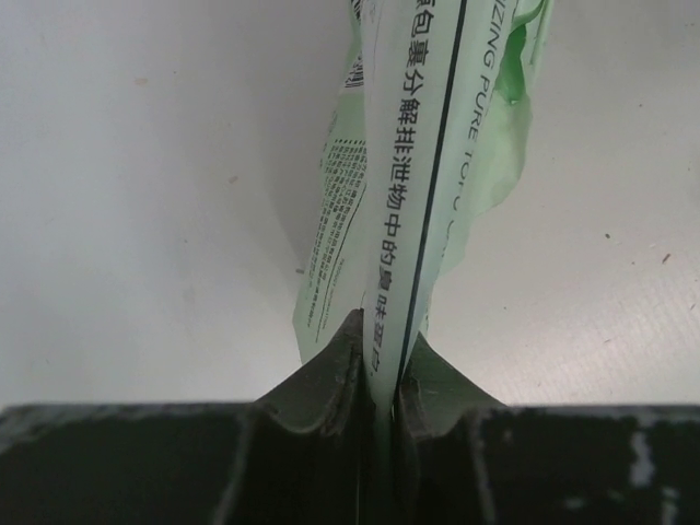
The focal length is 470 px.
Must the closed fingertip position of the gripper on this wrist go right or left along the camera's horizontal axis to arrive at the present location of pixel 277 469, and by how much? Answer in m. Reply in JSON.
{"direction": "left", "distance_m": 0.016}

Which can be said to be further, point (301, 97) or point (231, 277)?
point (231, 277)

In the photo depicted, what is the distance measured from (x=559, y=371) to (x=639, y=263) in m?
0.080

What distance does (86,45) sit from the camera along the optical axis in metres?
0.316

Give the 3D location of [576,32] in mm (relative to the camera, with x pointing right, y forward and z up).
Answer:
(128, 255, 130)

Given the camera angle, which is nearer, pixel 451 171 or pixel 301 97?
pixel 451 171

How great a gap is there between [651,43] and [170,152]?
0.295 meters

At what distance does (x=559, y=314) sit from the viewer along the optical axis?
0.276 meters

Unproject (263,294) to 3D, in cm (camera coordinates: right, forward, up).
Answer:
(-5.6, 31.3, -2.1)

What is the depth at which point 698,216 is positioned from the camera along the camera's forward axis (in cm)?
25.3

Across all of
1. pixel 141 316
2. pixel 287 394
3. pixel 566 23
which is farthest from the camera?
pixel 141 316

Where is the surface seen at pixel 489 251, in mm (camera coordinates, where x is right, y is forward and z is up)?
(85, 280, 7)

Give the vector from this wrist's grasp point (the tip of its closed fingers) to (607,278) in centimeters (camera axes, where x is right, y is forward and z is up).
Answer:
(14.4, 11.9, 0.9)

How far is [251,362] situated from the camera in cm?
32.0

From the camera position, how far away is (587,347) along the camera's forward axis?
274mm

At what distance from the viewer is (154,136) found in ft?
1.031

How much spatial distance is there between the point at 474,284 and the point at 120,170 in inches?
9.56

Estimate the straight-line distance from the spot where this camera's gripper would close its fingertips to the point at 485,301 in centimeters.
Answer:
15.4

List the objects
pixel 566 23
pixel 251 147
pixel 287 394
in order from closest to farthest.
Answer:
pixel 287 394 < pixel 566 23 < pixel 251 147

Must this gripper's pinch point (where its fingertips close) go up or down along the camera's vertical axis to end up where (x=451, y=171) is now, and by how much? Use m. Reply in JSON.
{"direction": "up", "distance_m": 0.037}

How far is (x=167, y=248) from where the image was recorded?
322 millimetres

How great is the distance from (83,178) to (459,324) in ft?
0.878

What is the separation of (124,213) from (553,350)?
293 mm

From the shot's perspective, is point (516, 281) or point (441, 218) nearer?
point (441, 218)

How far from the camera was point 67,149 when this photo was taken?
1.076 feet

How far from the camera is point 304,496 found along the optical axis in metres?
0.055

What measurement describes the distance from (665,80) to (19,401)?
47.9cm
